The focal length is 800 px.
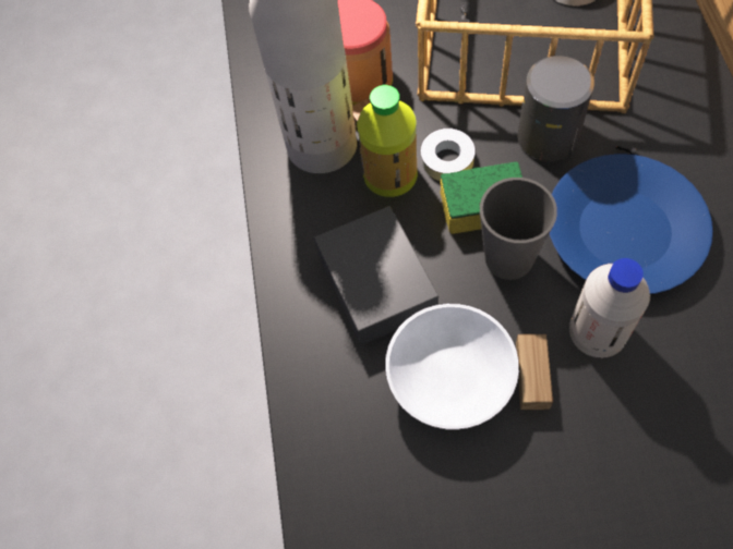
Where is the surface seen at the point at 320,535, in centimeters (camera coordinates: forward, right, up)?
(79.0, -4.5, -25.6)

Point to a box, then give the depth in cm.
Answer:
[375,273], 86.8 cm

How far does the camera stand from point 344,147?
3.140ft

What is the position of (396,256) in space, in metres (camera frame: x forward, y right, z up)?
(0.876, 0.033, 0.020)

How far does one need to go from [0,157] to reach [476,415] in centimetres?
170.6

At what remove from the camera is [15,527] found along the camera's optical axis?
1.66 meters

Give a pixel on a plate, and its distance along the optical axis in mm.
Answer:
(632, 219), 919 mm

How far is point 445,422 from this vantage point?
0.81m

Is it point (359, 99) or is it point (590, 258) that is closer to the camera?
point (590, 258)

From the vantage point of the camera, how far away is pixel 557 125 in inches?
35.41

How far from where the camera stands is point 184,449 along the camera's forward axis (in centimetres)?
170.6

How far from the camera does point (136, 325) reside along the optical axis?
1.84 m

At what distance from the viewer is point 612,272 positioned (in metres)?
0.74

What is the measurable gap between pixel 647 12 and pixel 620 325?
1.204ft

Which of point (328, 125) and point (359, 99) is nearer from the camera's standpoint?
point (328, 125)

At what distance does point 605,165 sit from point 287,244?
385mm

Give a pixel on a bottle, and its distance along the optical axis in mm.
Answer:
(609, 308), 761 mm

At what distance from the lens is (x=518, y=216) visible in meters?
0.88

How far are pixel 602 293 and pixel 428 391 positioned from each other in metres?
0.21
